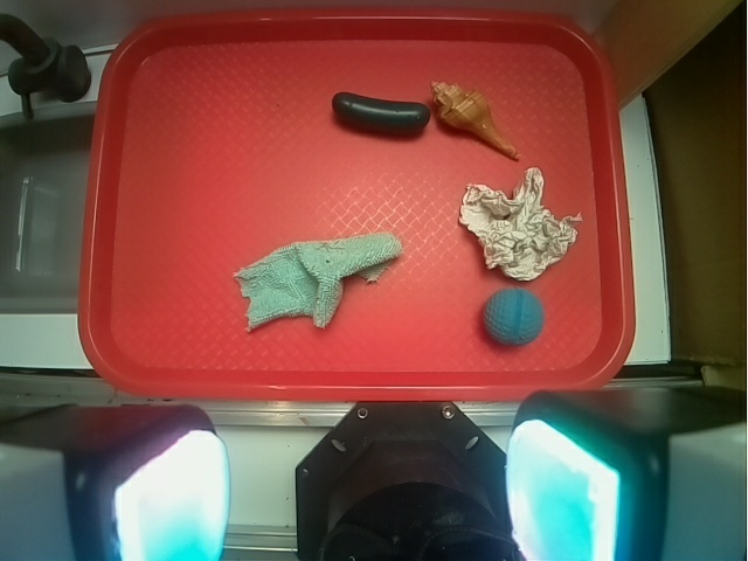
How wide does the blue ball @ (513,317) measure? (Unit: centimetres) 4 cm
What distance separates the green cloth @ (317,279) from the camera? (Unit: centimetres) 27 cm
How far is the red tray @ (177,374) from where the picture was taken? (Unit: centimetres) 28 cm
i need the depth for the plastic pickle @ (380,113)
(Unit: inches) 11 in
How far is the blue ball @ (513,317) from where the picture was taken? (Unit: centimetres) 26 cm
